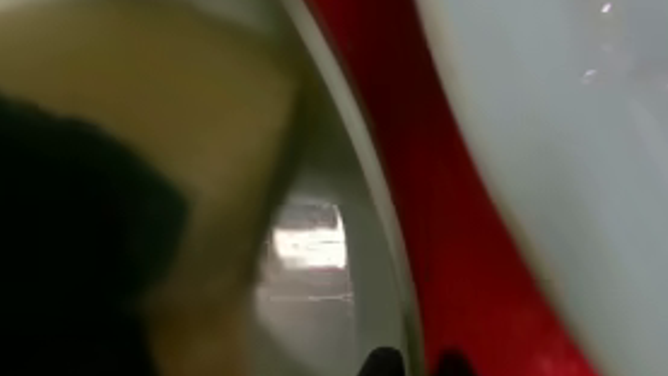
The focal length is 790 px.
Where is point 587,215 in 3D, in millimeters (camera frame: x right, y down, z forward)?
(28, 3, 85)

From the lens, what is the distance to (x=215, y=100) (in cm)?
9.5

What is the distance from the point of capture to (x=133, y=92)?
9.5 centimetres

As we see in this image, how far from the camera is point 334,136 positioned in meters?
0.095

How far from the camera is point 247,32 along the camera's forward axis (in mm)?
94

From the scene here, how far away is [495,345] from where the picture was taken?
10.5 cm

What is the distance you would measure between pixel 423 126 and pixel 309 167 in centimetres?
1.5

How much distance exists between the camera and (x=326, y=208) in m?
0.100

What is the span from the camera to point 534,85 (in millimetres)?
80

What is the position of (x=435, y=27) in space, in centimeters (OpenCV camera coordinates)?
(1.1, -1.7, 8.1)

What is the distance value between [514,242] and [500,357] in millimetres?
19

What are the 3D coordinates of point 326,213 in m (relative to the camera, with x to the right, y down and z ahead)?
(-0.001, 0.003, 0.100)

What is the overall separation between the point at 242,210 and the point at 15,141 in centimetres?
2.7

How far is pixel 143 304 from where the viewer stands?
0.101m

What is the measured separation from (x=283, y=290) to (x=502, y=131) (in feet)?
0.130

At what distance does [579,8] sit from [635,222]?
0.080 feet

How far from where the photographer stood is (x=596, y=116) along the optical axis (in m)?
0.080
